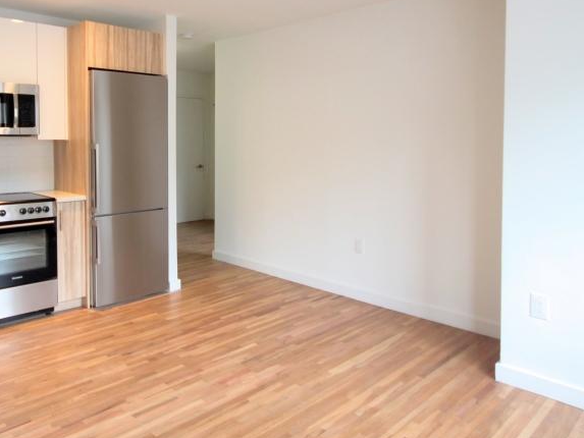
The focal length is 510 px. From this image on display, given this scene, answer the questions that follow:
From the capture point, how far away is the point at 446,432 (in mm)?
2648

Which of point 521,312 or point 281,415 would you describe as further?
point 521,312

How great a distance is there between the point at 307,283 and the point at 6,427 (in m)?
3.13

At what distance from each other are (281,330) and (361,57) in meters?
2.39

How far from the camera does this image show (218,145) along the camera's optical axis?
5.87m

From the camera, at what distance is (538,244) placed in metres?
3.09

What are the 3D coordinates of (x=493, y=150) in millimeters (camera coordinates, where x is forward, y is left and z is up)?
(3790, -1391, 491)

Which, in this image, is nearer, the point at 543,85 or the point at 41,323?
the point at 543,85

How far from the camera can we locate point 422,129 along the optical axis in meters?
4.16

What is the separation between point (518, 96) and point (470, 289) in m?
1.56

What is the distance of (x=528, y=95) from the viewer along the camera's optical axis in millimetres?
3018

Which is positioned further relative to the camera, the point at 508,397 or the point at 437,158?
the point at 437,158

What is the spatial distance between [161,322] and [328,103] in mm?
2443

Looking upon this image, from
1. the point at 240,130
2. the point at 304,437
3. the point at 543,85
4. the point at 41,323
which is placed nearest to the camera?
the point at 304,437

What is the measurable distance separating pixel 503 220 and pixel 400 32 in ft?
6.05

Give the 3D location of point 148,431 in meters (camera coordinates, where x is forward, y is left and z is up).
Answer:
(2.46, 0.70, -1.02)

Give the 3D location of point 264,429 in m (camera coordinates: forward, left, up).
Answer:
(2.55, 0.15, -1.02)

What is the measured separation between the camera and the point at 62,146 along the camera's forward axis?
14.2ft

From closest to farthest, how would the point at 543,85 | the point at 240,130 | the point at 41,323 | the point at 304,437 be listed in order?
the point at 304,437 < the point at 543,85 < the point at 41,323 < the point at 240,130

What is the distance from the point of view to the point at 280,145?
5.21 meters

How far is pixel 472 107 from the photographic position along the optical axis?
3.87 m

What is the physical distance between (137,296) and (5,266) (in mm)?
1154

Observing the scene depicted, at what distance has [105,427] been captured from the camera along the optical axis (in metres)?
2.46
